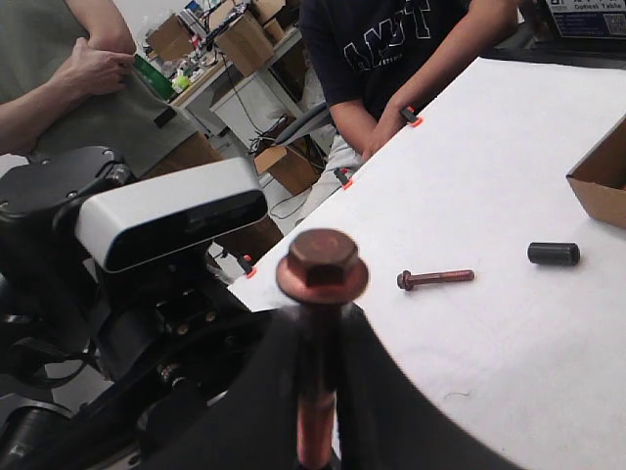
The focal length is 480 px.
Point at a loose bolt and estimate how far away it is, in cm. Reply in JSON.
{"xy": [435, 279], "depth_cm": 42.4}
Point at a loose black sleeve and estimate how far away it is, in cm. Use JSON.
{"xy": [555, 253], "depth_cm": 36.0}
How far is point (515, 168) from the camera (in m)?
0.47
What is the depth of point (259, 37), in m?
1.79
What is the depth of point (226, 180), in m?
0.17
